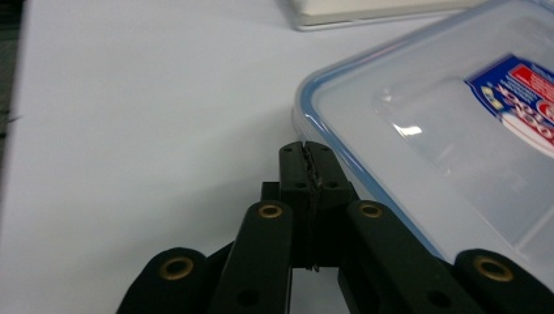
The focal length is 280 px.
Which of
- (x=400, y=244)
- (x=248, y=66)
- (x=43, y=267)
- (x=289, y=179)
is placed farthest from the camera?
(x=248, y=66)

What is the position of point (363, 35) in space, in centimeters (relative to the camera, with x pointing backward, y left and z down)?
(-24.4, -7.7, -10.5)

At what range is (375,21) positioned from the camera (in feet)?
0.842

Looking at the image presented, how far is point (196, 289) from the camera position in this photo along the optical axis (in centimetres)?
5.4

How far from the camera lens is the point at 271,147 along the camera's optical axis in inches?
7.00

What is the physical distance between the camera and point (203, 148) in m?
0.172

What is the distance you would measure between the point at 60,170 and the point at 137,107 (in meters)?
0.056

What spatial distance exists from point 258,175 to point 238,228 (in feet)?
0.107

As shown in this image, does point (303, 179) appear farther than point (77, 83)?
No

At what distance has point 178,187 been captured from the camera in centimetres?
15.8

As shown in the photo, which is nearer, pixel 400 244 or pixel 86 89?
pixel 400 244

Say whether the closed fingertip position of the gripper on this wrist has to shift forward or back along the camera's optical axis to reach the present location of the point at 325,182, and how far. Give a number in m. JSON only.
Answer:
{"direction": "back", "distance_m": 0.028}

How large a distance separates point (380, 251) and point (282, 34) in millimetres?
213

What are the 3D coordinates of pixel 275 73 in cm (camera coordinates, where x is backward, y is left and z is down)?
(-21.1, 0.0, -6.1)

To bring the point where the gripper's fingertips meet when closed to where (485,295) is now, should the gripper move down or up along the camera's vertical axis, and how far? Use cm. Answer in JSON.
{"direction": "down", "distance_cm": 1.9}

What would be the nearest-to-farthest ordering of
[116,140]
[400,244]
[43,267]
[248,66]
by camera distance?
[400,244]
[43,267]
[116,140]
[248,66]

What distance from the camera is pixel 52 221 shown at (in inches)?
5.57

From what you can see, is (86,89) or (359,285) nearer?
(359,285)

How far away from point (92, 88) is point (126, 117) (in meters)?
0.035

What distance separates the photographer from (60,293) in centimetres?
12.6

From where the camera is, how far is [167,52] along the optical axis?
210 millimetres

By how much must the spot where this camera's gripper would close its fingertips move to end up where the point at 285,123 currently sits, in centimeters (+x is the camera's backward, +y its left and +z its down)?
(-7.6, 0.4, -2.8)

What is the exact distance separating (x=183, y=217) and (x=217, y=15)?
17.6 centimetres

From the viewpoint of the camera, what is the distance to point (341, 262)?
0.081m

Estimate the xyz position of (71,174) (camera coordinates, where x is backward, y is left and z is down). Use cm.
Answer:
(-15.5, 11.3, 1.0)

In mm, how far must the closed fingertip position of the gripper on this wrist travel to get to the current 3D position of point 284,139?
72
